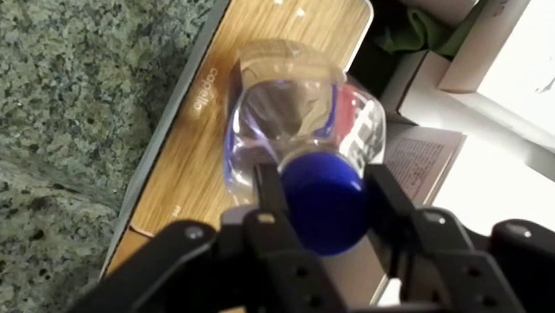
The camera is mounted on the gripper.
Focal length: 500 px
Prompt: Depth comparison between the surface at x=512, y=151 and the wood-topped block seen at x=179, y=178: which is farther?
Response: Farther: the surface at x=512, y=151

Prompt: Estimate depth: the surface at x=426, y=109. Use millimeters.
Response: The depth is 358mm.

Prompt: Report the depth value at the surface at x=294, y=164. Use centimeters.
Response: Approximately 16.2cm.

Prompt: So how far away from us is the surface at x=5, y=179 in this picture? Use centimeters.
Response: I'd estimate 34.1cm.

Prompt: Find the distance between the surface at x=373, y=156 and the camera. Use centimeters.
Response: Around 19.0cm.

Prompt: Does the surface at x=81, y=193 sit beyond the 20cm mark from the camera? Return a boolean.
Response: True

